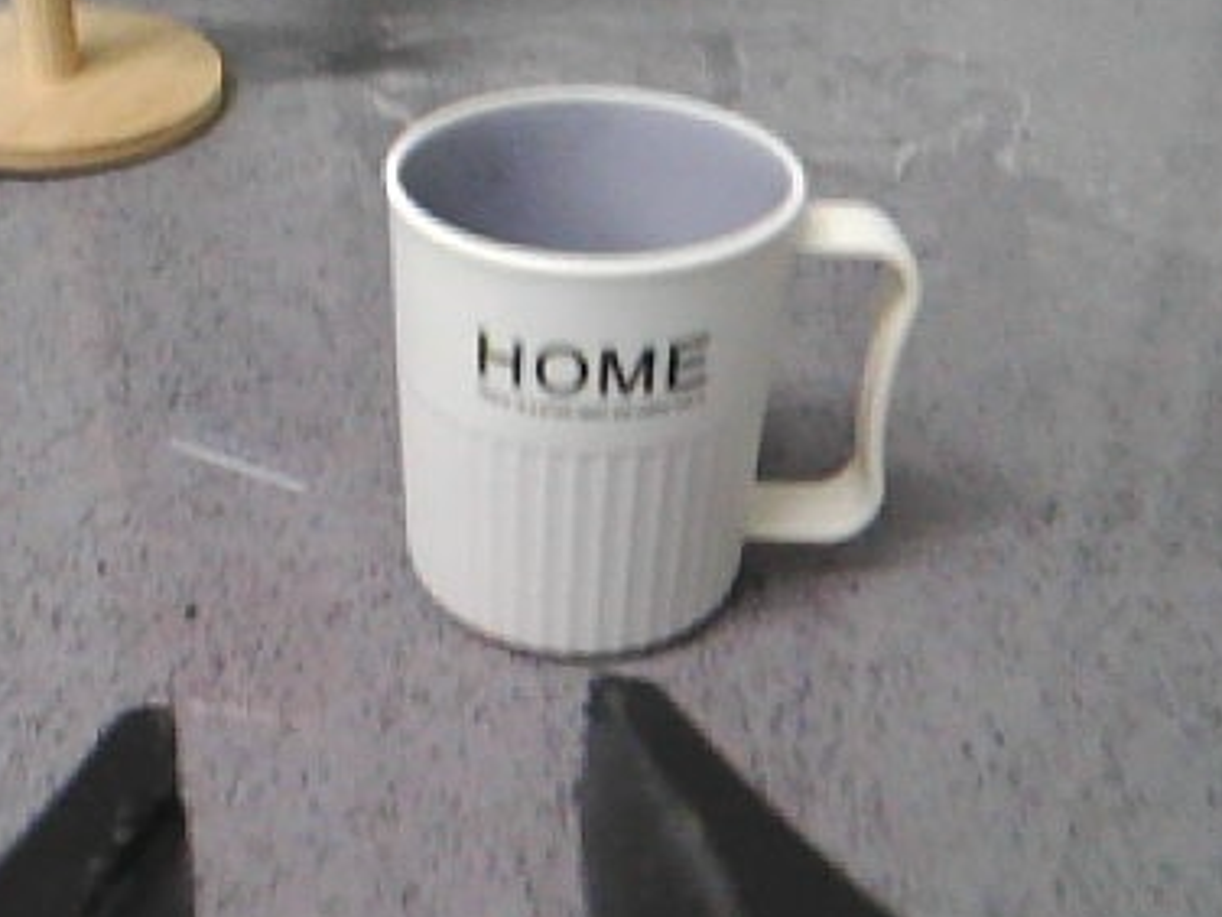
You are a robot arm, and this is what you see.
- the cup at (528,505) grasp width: 0.100 meters.
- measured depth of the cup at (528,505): 0.305 meters.
